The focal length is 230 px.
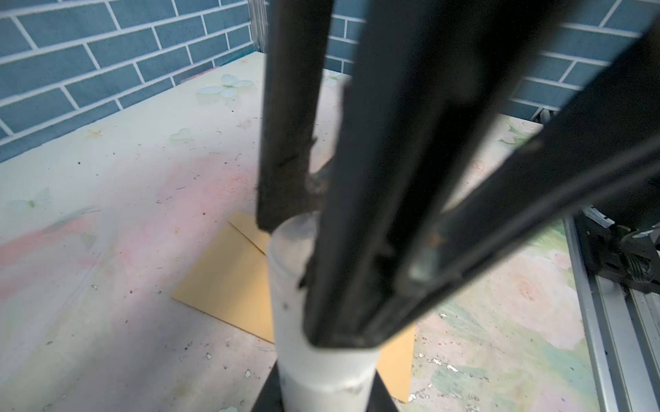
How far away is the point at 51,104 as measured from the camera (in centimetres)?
37.2

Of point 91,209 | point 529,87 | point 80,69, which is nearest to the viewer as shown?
point 91,209

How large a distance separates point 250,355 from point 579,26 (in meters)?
0.701

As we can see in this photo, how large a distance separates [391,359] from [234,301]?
14.8 centimetres

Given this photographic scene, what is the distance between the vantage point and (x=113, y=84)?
43.1cm

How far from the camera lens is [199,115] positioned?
421 millimetres

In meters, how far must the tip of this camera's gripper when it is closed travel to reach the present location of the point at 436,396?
0.148

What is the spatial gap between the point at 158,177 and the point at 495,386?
431 mm

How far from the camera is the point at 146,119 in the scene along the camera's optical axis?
1.325ft

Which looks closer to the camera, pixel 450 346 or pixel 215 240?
pixel 450 346

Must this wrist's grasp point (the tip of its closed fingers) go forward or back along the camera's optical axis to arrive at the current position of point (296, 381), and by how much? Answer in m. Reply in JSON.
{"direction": "back", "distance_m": 0.041}

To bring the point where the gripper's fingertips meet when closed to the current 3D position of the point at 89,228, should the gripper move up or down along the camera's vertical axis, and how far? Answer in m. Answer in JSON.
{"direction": "up", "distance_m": 0.048}

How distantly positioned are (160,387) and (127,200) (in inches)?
8.73

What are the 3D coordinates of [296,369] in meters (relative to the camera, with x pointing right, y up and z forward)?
(-0.005, -0.029, 0.051)

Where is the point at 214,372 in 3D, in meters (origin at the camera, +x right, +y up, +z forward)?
(-0.085, -0.110, 0.184)

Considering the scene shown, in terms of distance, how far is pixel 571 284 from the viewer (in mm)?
249

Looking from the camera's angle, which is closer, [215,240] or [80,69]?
[215,240]

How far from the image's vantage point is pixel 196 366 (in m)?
0.186

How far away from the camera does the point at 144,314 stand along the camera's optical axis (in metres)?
0.209

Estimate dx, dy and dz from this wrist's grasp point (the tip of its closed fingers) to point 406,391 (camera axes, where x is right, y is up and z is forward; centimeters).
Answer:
(6.9, -7.2, 8.9)

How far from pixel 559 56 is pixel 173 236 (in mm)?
717

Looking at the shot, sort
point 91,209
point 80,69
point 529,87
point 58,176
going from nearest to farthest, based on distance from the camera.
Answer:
point 91,209 < point 58,176 < point 80,69 < point 529,87

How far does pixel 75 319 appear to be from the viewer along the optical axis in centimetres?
20.4

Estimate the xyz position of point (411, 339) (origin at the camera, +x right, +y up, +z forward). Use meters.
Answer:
(0.081, -0.096, 0.207)

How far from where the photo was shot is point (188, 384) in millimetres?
179

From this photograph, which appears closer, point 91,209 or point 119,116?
point 91,209

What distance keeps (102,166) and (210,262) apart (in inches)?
9.56
